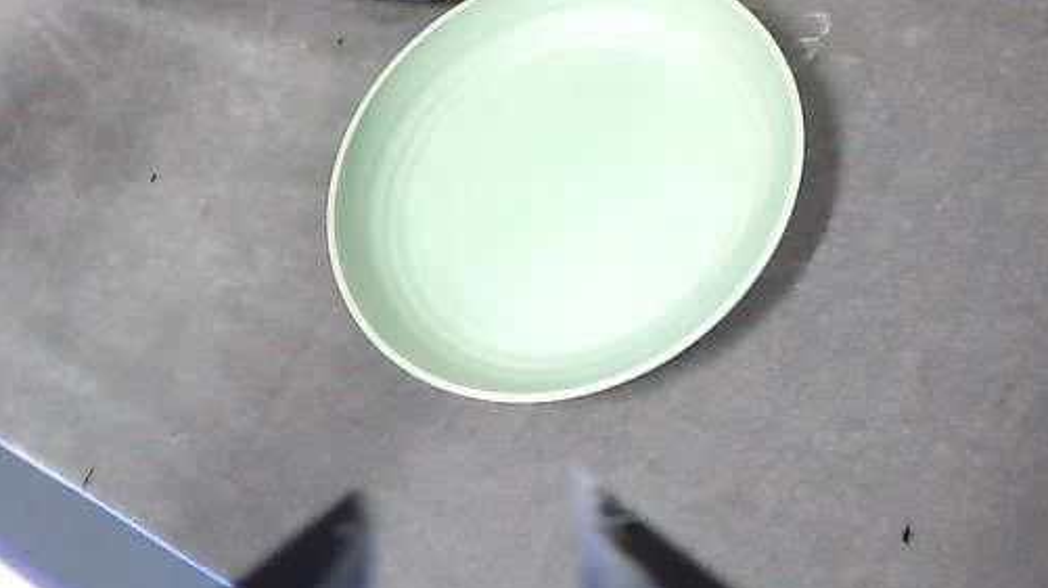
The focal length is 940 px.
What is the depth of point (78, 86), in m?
0.535
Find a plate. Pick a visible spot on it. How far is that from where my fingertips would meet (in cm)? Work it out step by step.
Where the fingertips would meet: at (480, 511), depth: about 13.4 cm
Plate: at (570, 176), depth: about 39.3 cm
Ahead = object depth - fingertip depth = 39.3 - 13.4 = 25.9 cm
Right of the fingertips: about 3.7 cm
Down from the fingertips: about -9.0 cm
Straight-line distance = sqrt(ahead^2 + right^2 + down^2) = sqrt(25.9^2 + 3.7^2 + (-9.0)^2) = 27.7 cm
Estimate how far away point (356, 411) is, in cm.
40.2
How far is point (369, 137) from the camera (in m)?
0.419
